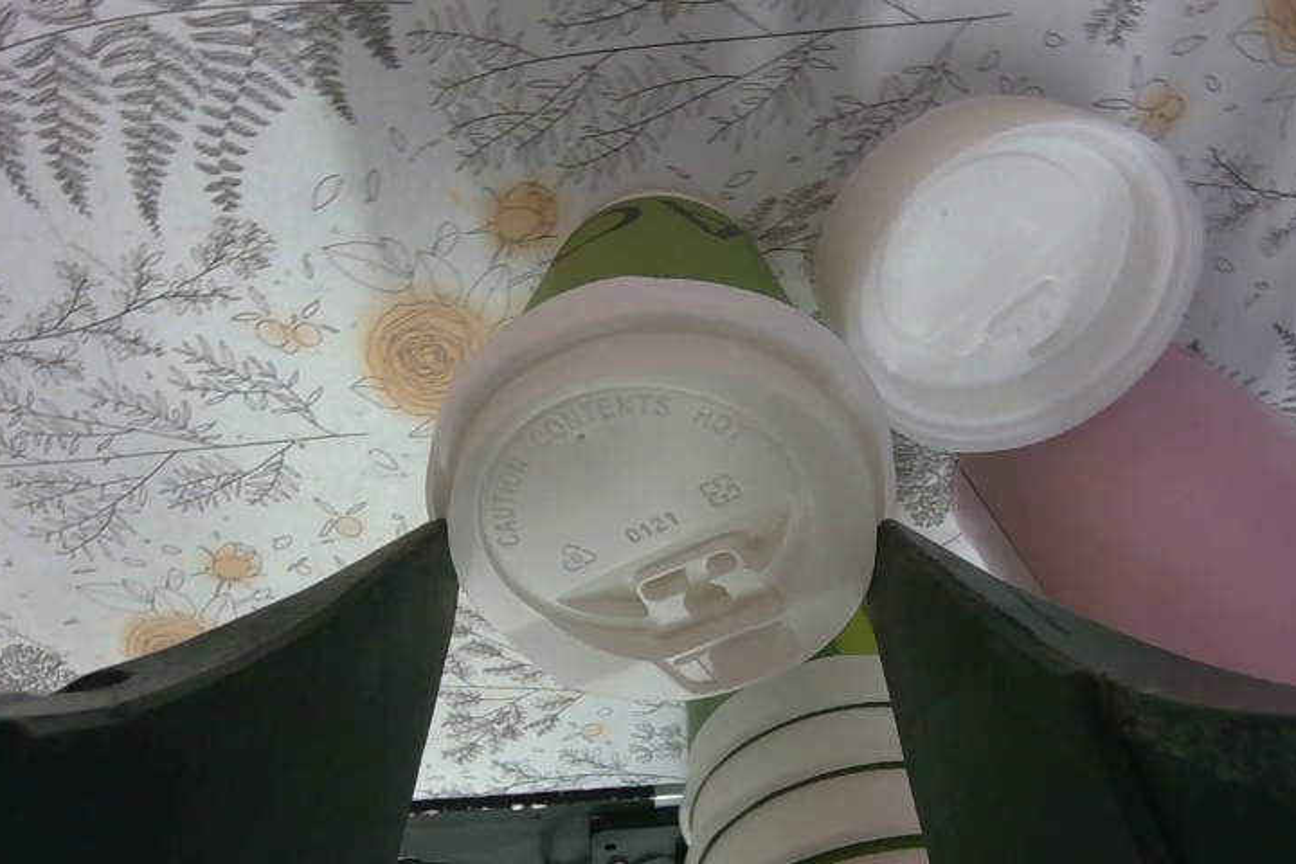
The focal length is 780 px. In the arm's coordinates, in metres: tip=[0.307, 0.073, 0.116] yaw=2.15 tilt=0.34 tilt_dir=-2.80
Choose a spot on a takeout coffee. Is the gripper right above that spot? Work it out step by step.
Takeout coffee: at (661, 252)
Spot straight below the gripper: (660, 536)
Offset right in the image ~ 0.003 m
Offset up in the image ~ 0.043 m
Image right, in the arm's axes = (cos(yaw), sin(yaw)) = (cos(2.15), sin(2.15)) = (-0.547, 0.837)
Image up, in the arm's axes = (-sin(yaw), cos(yaw)) = (-0.837, -0.547)
Move = offset right * image right + offset up * image up = 0.003 * (-0.547, 0.837) + 0.043 * (-0.837, -0.547) = (-0.038, -0.021) m
New position = tip + move = (0.307, 0.073) + (-0.038, -0.021) = (0.269, 0.052) m
Distance to move = sqrt((-0.038)**2 + (-0.021)**2) = 0.043 m
Lined up (within 0.02 m)? 0.043 >= 0.02, so no
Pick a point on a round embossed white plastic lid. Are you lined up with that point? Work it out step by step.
Round embossed white plastic lid: at (612, 468)
Spot straight below the gripper: (660, 536)
Offset right in the image ~ -0.008 m
Offset up in the image ~ 0.022 m
Image right, in the arm's axes = (cos(yaw), sin(yaw)) = (cos(2.15), sin(2.15)) = (-0.547, 0.837)
Image up, in the arm's axes = (-sin(yaw), cos(yaw)) = (-0.837, -0.547)
Move = offset right * image right + offset up * image up = -0.008 * (-0.547, 0.837) + 0.022 * (-0.837, -0.547) = (-0.014, -0.019) m
New position = tip + move = (0.307, 0.073) + (-0.014, -0.019) = (0.293, 0.054) m
Distance to move = sqrt((-0.014)**2 + (-0.019)**2) = 0.024 m
Lined up (within 0.02 m)? 0.024 >= 0.02, so no
